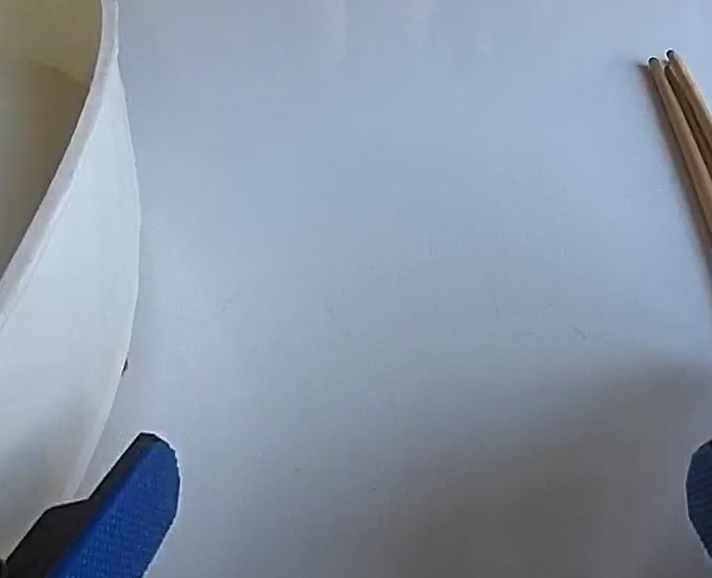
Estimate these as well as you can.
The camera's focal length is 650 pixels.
**Question:** How far off is the spot near (90, 147) from whoever took this picture?
**Answer:** about 12 centimetres

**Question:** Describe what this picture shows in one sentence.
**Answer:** A pale, mostly empty surface is seen from above, with part of a white round-sided container at the left, a few thin light-brown sticks at the upper right, and blue gripper fingertips at the lower edges.

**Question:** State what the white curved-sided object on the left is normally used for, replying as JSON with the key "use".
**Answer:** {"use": "holding or storing things"}

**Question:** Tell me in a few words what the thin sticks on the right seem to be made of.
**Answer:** Wood, by the look of it

